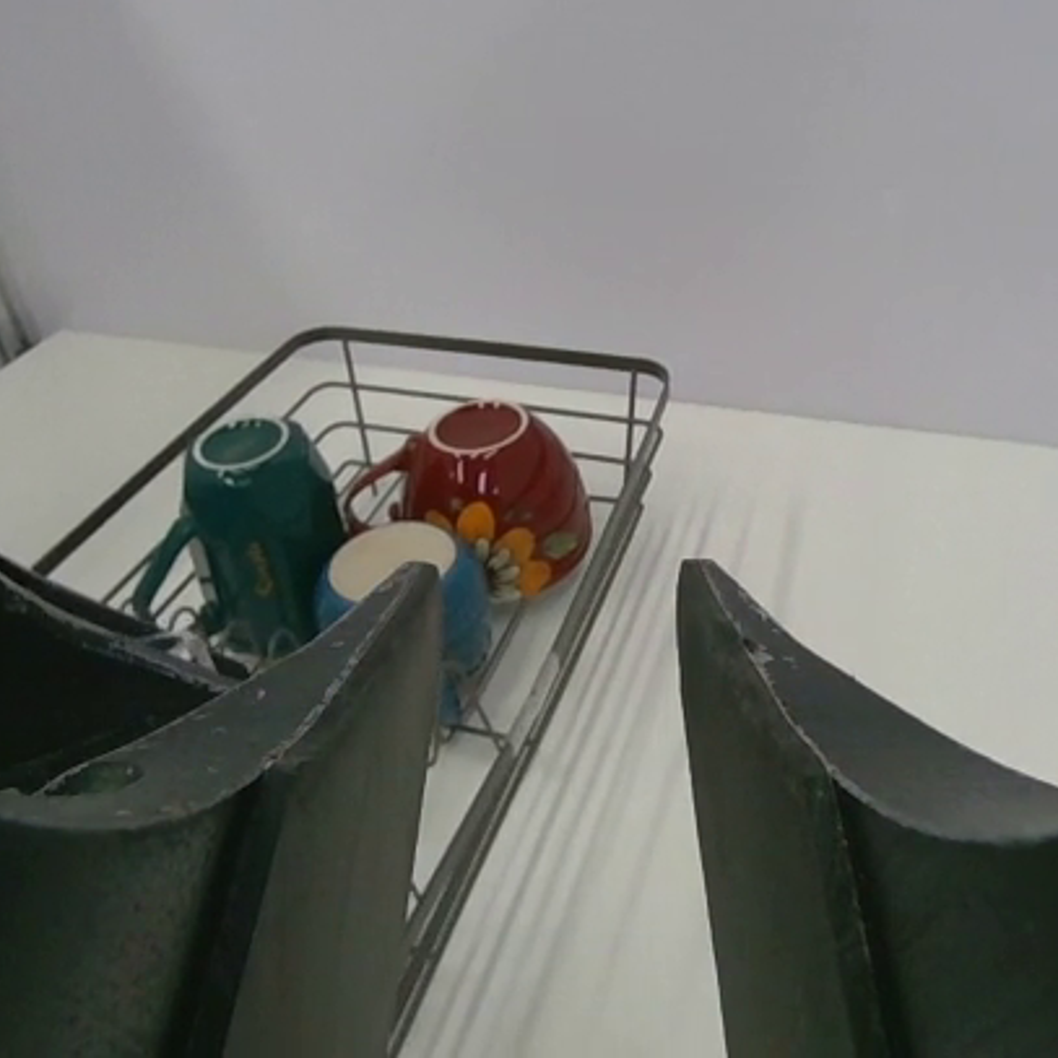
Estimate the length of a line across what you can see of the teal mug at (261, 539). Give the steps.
Real size: about 7.3 cm
Edge pixels: (185, 509), (325, 565)
Apparent size = sqrt((325 - 185)^2 + (565 - 509)^2) = 151 px
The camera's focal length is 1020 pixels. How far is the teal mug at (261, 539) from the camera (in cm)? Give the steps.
Depth = focal length * real size / apparent size = 1020 * 7.3 / 151 = 49.3 cm
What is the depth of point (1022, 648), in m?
0.533
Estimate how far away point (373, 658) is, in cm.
10.2
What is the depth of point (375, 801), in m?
0.098
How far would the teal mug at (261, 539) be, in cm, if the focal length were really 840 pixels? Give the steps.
Depth = focal length * real size / apparent size = 840 * 7.3 / 151 = 40.6 cm
